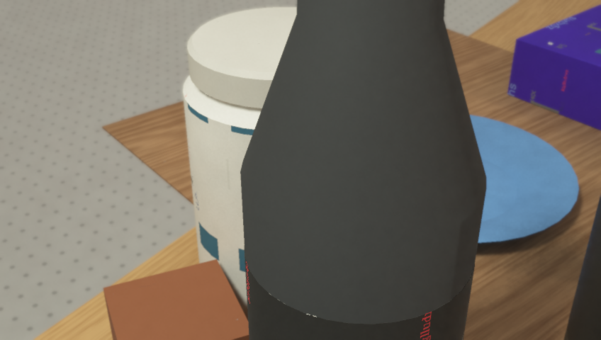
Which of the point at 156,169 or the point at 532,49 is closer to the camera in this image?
the point at 156,169

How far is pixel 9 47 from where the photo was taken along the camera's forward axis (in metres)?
2.393

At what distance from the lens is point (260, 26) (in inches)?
11.31

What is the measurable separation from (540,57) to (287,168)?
0.386 m

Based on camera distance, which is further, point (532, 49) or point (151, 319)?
point (532, 49)

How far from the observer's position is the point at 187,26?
2.552 metres

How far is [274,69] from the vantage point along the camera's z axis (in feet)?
0.823

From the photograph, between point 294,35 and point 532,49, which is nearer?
point 294,35

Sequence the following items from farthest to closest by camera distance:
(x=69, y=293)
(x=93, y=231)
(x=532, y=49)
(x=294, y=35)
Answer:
1. (x=93, y=231)
2. (x=69, y=293)
3. (x=532, y=49)
4. (x=294, y=35)

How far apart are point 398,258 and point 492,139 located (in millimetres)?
311

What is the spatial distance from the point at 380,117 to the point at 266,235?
0.040 metres

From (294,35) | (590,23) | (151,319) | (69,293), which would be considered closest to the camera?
(294,35)

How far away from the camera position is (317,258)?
158 mm

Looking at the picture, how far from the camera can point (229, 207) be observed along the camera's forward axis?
0.915 ft

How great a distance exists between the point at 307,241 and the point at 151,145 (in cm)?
32.6

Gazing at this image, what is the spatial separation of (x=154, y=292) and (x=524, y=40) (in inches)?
13.28

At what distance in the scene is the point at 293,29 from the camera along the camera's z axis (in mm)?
157

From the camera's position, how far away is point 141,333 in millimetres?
259

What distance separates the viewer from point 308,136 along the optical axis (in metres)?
0.152

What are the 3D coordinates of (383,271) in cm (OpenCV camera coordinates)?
(1.8, 2.2, 15.7)

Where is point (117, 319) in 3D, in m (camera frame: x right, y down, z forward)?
(-0.067, 0.055, 0.265)

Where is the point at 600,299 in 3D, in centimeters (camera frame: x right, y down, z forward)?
(9.8, 4.2, 23.5)

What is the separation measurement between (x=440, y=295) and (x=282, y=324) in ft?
0.126
